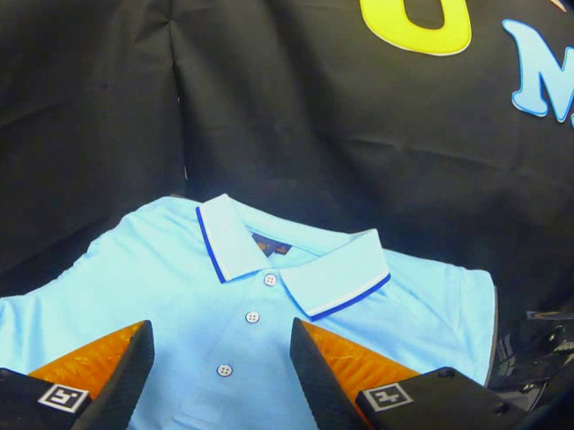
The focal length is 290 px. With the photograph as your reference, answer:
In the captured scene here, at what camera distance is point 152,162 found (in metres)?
0.691

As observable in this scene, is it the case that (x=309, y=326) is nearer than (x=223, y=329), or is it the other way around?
(x=309, y=326)

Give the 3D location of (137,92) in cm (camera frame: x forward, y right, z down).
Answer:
(56.8, -34.3, -34.3)

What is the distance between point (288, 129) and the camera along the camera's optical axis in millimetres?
746

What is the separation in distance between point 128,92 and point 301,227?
58.0 cm

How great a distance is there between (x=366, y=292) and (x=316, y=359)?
9.6 centimetres

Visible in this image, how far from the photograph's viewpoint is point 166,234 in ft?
0.824

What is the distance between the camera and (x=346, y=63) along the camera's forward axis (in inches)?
24.17

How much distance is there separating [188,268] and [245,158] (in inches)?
25.03

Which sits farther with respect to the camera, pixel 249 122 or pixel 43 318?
pixel 249 122

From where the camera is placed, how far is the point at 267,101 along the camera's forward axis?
0.704 m

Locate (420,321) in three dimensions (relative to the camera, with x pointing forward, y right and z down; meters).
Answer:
(0.178, 0.099, 0.085)

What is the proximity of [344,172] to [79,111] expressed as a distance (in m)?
0.681

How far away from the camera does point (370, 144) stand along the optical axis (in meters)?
0.712

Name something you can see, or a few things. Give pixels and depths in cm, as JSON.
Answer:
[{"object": "black cloth wall", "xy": [54, 105], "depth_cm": 40.4}, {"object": "light blue polo shirt", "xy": [184, 298], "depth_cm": 19.2}]

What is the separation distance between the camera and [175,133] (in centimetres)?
71.5

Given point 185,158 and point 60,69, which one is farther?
point 185,158

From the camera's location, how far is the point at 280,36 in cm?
60.5
